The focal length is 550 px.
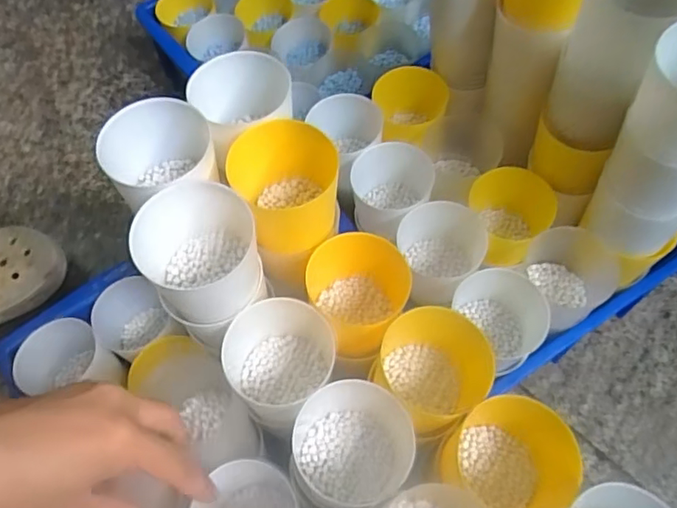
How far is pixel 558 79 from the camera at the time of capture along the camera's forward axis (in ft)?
1.278

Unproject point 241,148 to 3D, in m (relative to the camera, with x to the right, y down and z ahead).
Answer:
(-0.061, -0.066, 0.344)

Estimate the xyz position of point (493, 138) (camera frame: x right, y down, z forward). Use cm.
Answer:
(13.4, -10.0, 48.0)

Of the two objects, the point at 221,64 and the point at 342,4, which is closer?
the point at 221,64

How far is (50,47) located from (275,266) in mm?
576

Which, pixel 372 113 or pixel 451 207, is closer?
pixel 451 207

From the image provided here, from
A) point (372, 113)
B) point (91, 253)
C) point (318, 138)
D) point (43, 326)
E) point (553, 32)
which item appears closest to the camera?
point (318, 138)

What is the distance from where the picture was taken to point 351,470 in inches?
12.81

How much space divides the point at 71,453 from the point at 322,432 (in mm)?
143

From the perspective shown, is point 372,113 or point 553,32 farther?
point 372,113

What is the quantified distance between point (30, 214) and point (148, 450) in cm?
42.9

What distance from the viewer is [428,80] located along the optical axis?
490mm

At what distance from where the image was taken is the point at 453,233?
1.468 ft

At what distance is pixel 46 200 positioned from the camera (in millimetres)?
612

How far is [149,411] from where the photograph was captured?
11.97 inches

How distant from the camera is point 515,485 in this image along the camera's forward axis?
12.83 inches

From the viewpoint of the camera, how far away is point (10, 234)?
0.530 metres

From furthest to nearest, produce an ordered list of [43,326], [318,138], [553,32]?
[43,326] → [553,32] → [318,138]

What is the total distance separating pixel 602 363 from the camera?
20.90 inches

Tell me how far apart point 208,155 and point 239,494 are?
230mm

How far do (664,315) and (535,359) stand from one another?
223 millimetres

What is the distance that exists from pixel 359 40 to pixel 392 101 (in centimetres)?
10.7

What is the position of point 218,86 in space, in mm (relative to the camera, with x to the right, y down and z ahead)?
(-81, -114, 374)
